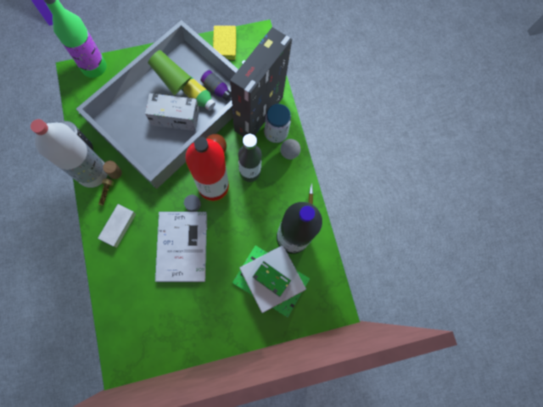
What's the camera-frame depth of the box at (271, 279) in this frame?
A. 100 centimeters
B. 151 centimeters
A
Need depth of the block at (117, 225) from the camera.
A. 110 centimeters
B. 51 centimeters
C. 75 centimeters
A
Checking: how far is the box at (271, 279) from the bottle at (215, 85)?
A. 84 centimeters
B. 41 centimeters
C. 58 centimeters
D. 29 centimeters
C
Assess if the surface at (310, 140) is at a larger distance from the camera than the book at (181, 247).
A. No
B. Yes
B
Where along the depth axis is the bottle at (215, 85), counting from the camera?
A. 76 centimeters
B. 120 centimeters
B
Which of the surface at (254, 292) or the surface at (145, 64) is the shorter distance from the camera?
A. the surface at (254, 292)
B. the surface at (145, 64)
A
